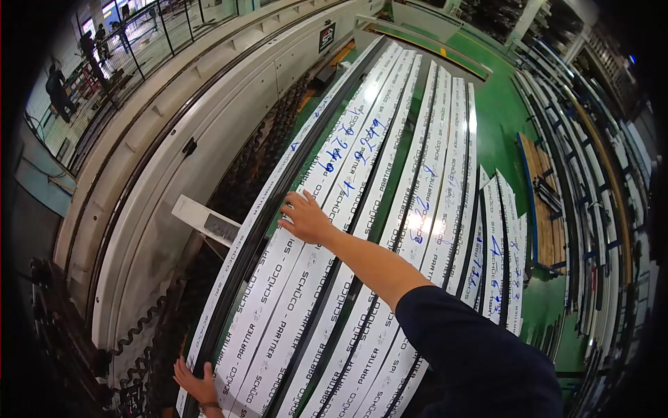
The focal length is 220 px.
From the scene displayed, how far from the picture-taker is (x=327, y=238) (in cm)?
49.6

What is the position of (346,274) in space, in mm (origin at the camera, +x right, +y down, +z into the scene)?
(19, 169, 558)

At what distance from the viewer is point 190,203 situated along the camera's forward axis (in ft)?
2.085

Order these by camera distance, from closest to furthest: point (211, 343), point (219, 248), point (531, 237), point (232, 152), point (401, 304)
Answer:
point (401, 304)
point (211, 343)
point (219, 248)
point (232, 152)
point (531, 237)

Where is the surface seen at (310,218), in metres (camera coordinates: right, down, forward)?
(-0.072, 0.020, 0.538)

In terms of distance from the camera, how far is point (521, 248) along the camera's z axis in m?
0.637

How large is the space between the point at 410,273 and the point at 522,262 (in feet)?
2.286

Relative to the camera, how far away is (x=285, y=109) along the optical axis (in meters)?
1.639

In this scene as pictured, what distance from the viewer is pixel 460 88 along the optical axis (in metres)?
1.044

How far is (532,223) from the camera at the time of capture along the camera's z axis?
1.676 meters

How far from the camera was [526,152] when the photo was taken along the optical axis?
197.9 centimetres

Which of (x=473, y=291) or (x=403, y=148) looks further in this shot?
(x=403, y=148)

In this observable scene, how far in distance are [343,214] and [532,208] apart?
2.524 meters

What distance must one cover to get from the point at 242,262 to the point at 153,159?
0.593m

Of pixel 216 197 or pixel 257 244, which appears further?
pixel 216 197

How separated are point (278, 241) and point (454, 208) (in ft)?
1.927

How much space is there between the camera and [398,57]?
1.084 m

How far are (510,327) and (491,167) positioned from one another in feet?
7.903

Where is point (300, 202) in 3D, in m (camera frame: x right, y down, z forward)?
(-0.107, -0.023, 0.581)

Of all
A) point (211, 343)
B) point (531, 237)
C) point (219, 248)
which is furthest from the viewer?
point (531, 237)

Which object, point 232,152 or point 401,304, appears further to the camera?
point 232,152

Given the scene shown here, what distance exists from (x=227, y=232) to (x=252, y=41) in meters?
1.842

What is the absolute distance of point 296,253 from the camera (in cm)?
56.3
